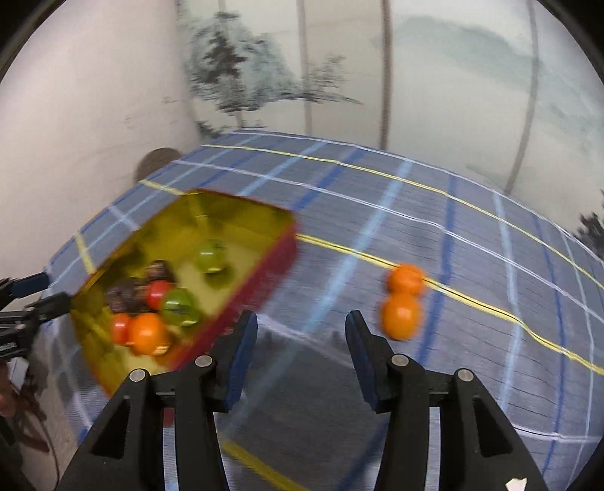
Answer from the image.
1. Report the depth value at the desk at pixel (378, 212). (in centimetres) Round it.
30 cm
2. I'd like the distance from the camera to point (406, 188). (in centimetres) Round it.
34 cm
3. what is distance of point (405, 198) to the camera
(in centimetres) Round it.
32 cm
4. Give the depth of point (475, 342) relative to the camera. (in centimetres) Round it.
16 cm
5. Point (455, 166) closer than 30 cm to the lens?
Nope
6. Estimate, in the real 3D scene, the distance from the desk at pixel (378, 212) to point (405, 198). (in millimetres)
65 mm
